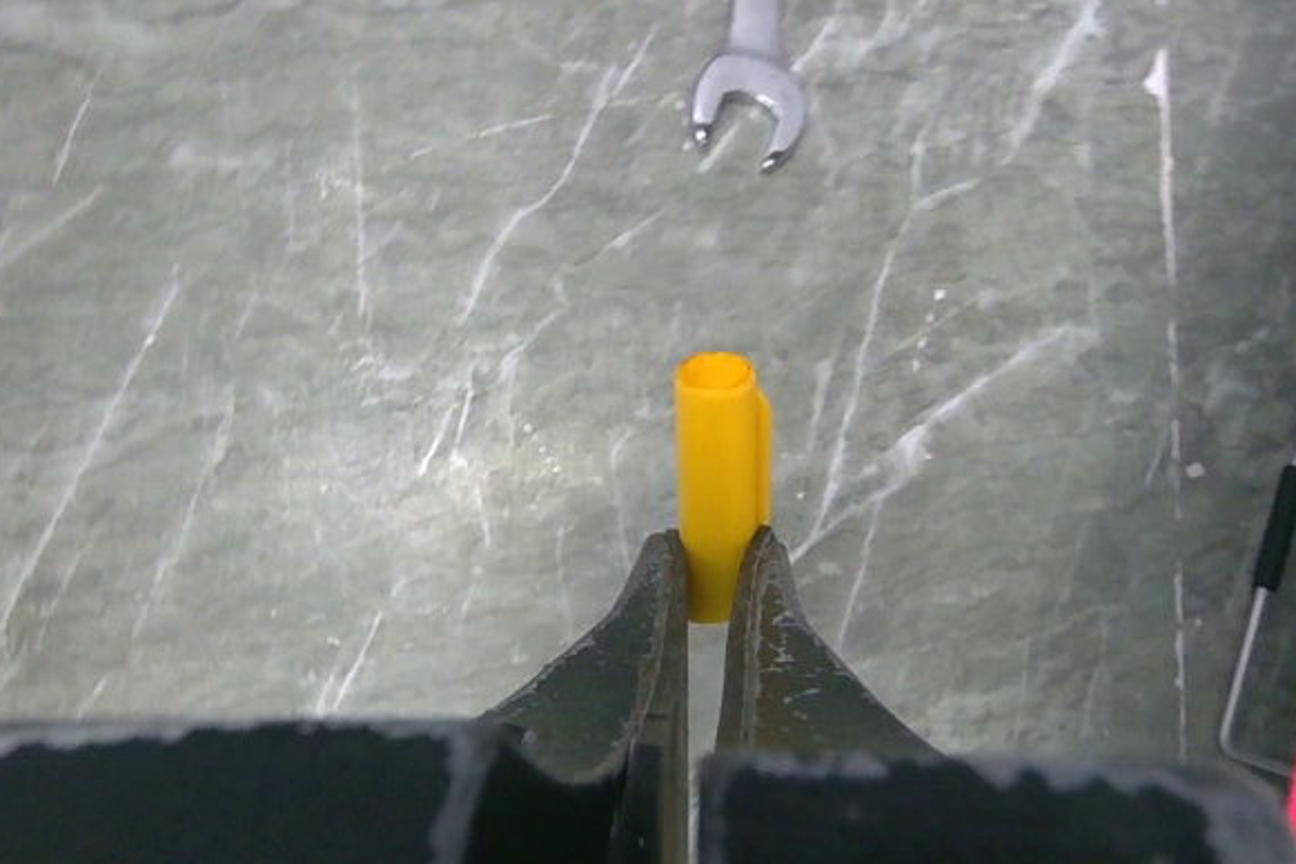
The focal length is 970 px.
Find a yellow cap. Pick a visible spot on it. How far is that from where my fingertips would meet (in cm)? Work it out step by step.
Where the fingertips would meet: at (728, 559), depth ≈ 14.9 cm
Yellow cap: at (727, 435), depth ≈ 12.8 cm
Ahead = object depth - fingertip depth = 12.8 - 14.9 = -2.1 cm
Right of the fingertips ≈ 0.1 cm
Down from the fingertips ≈ -1.9 cm
Distance = √(ahead² + right² + down²) = √((-2.1)² + 0.1² + (-1.9)²) = 2.8 cm
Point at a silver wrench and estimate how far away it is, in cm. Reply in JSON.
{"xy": [747, 72], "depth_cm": 35.8}
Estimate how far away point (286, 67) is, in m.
0.334
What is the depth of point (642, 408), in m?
0.349
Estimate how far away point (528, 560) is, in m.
0.338
